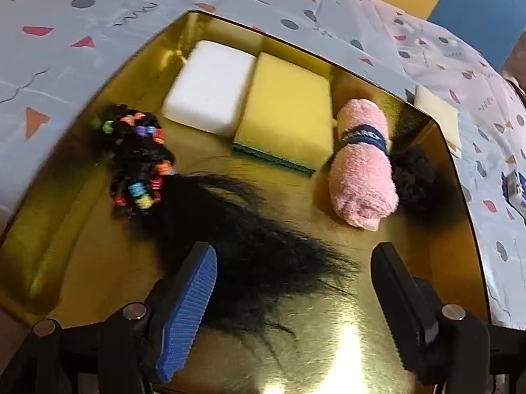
Q: From the point of view of a person staring straight into this camera, is the pink washcloth toward their left or right?
A: left
Q: Want the pink washcloth farther from the image centre? Push it from which side, right or left?
A: left
Q: Would light from a torch held at the yellow sponge have to travel right or left across the picture to reach the white block @ (x=207, y=94)?
A: left
Q: To shift the view from the yellow sponge toward the white block @ (x=207, y=94), should the camera pan left or right?
A: left
